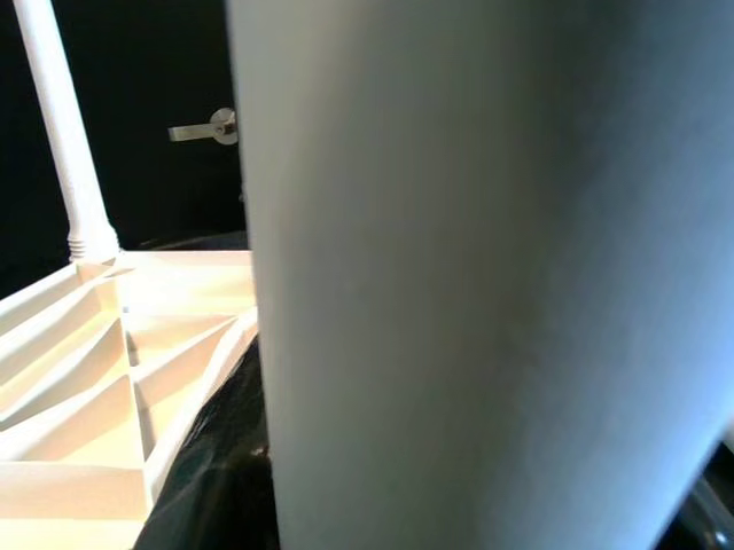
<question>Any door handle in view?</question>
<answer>Yep.</answer>
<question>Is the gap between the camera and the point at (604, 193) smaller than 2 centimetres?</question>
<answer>Nope.</answer>
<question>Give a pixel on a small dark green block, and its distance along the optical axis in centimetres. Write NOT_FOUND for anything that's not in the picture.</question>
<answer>NOT_FOUND</answer>
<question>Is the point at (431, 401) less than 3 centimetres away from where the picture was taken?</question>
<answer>Nope.</answer>
